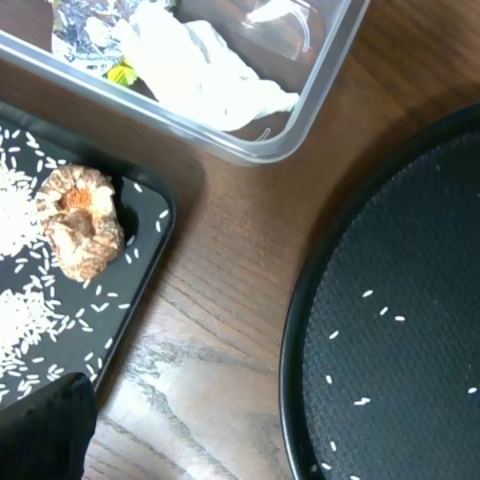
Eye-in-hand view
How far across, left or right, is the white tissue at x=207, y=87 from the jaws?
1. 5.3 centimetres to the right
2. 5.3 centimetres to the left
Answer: 2.
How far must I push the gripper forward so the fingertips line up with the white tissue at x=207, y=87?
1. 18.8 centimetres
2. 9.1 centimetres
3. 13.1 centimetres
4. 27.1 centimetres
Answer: 1.
